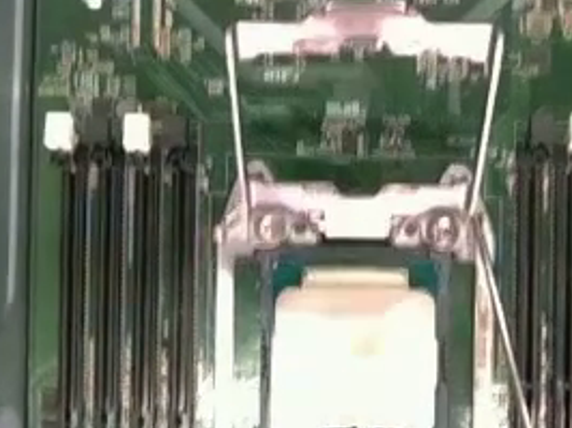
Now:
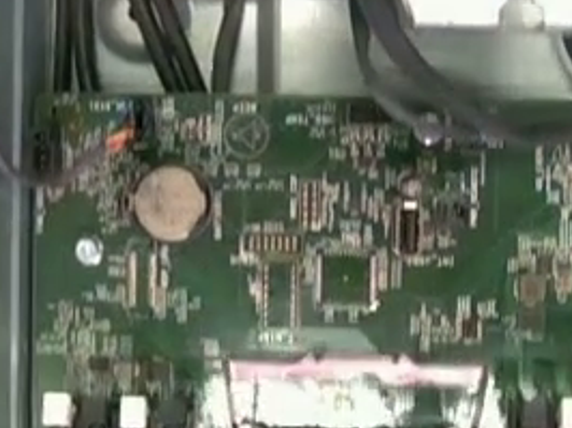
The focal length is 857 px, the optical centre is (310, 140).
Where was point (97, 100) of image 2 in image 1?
out of view
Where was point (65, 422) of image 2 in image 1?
[67, 147]
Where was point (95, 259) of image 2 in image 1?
out of view
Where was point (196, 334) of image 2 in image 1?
[200, 74]
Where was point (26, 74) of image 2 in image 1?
out of view
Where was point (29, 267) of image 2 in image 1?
[32, 10]
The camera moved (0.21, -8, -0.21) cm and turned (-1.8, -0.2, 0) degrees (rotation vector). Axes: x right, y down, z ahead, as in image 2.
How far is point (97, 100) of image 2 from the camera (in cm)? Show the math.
Match in image 1: out of view, so can't triangulate
Depth by eye ≈ 23.9 cm
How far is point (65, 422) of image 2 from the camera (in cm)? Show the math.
Match in image 1: (67, 147)
Lens distortion: small
With the camera's turn undone = (67, 147) rotated by (1.8, 0.2, 0) degrees = (70, 120)
Disparity in y = 120 - 422 = -302 px
Pixels from centre = 120 - 140 = -20 px
Depth = (focal length · move down - pixels from centre · move ahead) / disparity = (857 · (-8) - (-20) · (-0.21)) / (-302) = (-6856 - 4.2) / (-302) = -6860.2 / (-302) = 22.7 cm
